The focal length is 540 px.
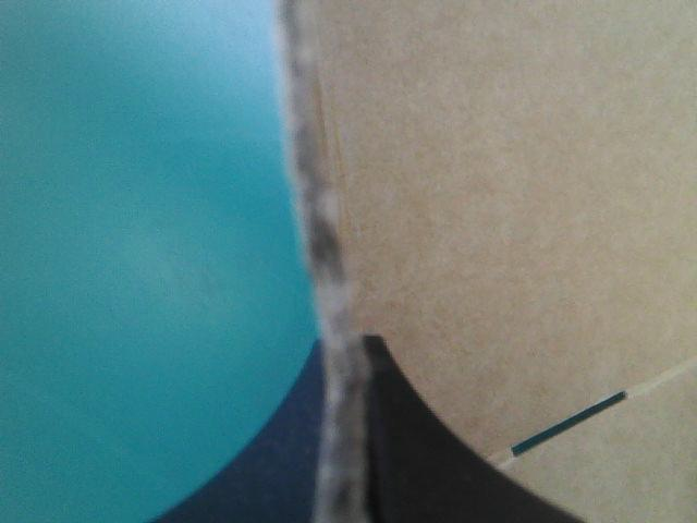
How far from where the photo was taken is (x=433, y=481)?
66 millimetres

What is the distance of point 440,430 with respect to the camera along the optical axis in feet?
0.26

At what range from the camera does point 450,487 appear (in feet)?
0.21

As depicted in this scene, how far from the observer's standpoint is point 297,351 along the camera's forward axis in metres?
0.30

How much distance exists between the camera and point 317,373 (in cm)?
9.9

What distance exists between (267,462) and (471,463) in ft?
0.09

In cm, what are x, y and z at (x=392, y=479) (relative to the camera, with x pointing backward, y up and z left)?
(-6.7, -3.0, -0.6)

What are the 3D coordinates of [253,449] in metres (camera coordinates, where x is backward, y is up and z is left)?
(-0.075, -0.030, 0.013)

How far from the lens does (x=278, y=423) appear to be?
0.08 meters

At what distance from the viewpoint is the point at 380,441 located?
0.252ft

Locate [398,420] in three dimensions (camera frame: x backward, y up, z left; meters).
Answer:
(-0.082, -0.028, -0.008)

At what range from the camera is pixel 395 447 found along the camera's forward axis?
0.07m

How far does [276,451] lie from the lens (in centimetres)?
7.4

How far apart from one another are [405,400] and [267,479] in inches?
1.13

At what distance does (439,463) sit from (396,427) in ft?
0.04
